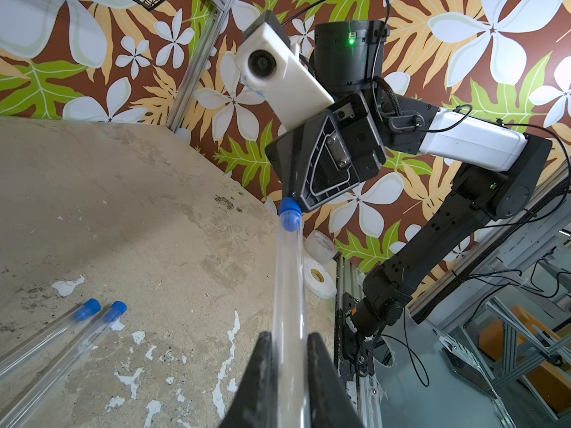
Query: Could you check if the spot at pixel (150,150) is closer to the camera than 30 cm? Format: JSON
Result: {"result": false}
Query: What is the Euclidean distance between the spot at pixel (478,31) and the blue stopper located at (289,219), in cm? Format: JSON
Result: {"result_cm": 78}
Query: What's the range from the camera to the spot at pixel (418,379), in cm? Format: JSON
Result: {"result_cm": 55}
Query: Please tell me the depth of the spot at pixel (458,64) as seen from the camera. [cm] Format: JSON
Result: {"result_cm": 62}
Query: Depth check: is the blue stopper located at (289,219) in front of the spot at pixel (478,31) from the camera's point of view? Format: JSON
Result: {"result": true}
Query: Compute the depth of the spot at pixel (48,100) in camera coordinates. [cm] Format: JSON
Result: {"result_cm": 49}
